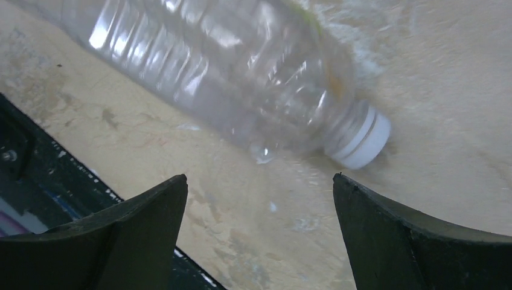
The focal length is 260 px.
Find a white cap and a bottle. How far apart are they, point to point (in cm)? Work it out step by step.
White cap: pixel (358, 153), depth ≈ 18.6 cm
Bottle: pixel (239, 60), depth ≈ 20.4 cm
Gap across the image ≈ 11.3 cm
Depth gap = 20.4 - 18.6 = 1.8 cm
Distance = √(gap across the image² + depth gap²) = √(11.3² + 1.8²) = 11.4 cm
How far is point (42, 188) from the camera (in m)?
0.309
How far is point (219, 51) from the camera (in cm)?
20.7
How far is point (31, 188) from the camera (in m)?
0.315
